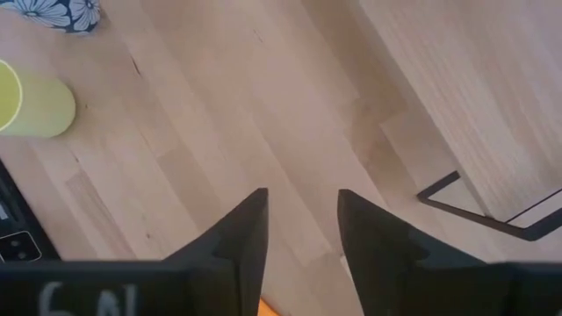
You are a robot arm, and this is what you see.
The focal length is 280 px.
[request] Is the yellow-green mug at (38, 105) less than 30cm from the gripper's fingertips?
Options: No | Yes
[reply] No
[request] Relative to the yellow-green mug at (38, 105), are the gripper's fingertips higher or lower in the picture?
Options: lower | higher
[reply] lower
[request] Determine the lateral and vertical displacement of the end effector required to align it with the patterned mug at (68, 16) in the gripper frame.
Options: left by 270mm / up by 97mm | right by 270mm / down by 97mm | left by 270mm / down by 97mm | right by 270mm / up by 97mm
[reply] left by 270mm / up by 97mm
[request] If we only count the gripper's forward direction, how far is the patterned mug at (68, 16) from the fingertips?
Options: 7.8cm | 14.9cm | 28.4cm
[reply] 28.4cm
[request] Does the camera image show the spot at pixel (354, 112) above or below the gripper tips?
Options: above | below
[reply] above
